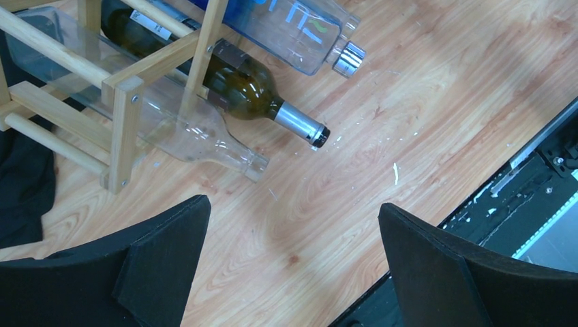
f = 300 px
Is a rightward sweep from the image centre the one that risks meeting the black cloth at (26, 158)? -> No
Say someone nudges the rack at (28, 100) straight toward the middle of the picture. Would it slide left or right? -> Right
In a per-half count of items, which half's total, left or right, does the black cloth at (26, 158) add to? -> Left
